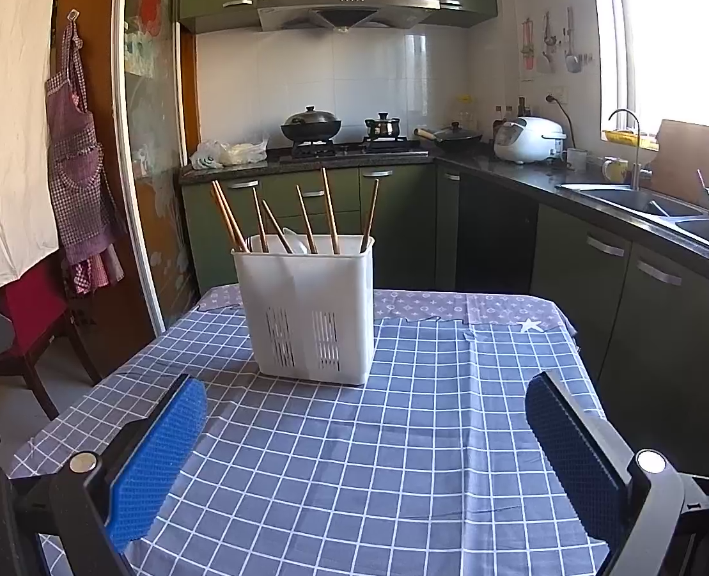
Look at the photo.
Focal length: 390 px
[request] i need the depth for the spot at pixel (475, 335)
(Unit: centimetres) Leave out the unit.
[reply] 51.6
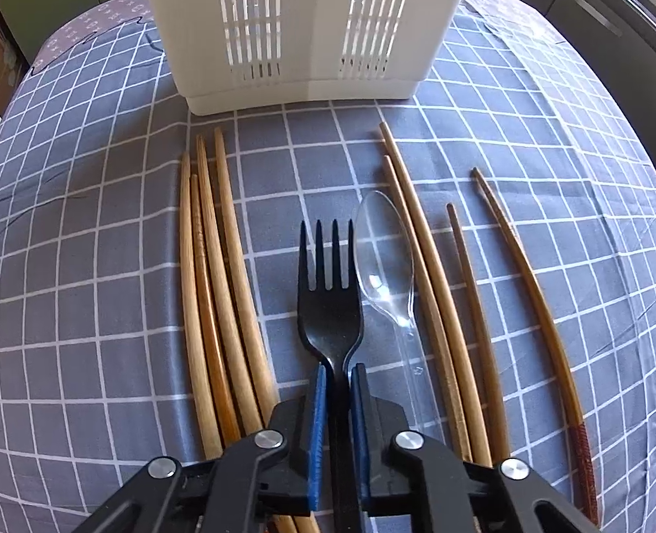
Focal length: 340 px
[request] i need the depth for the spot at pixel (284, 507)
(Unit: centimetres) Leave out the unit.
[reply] 6.1
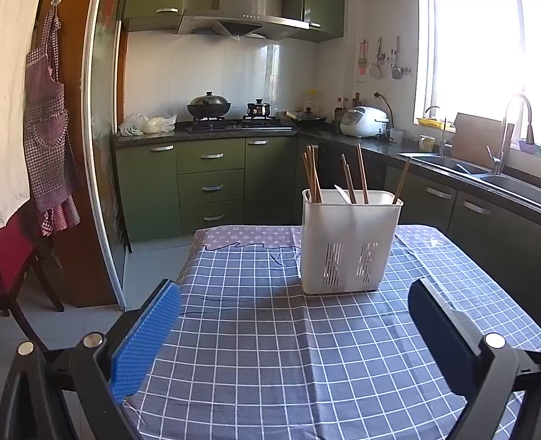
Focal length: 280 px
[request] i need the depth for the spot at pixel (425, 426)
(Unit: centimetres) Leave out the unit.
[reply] 20.1
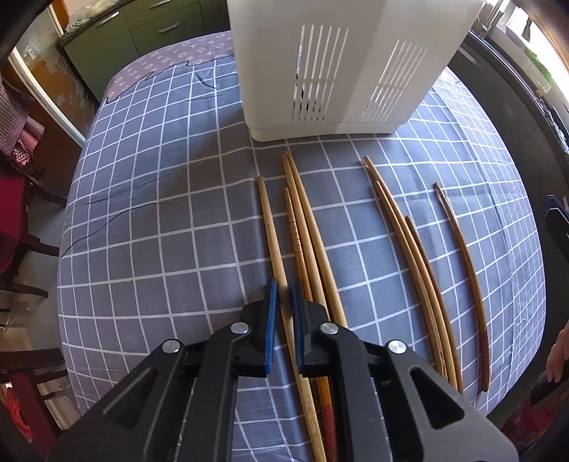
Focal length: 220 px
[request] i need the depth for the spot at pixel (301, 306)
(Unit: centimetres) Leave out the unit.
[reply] 9.1
